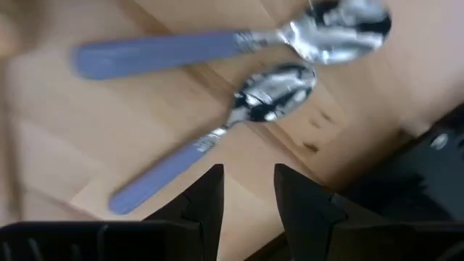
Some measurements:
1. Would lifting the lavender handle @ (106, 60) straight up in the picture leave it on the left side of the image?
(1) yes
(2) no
(1)
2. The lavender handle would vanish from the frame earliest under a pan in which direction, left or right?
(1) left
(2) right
(2)
